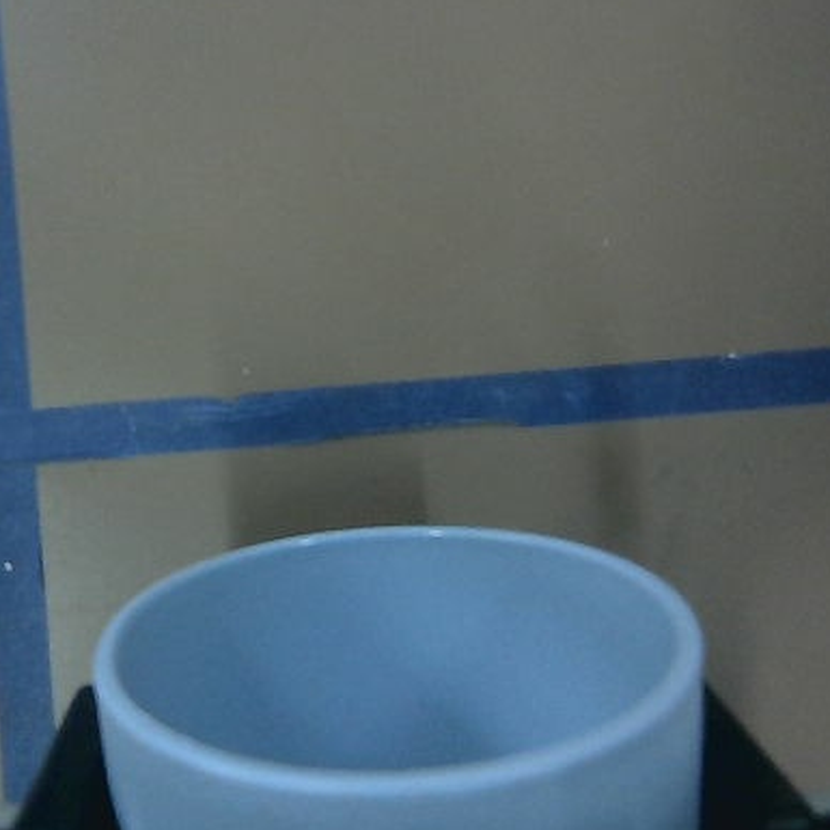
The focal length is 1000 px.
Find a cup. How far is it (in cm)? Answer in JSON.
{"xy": [382, 697], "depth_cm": 17.7}
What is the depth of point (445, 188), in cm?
17.9
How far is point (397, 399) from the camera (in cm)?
17.8
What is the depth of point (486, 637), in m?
0.18
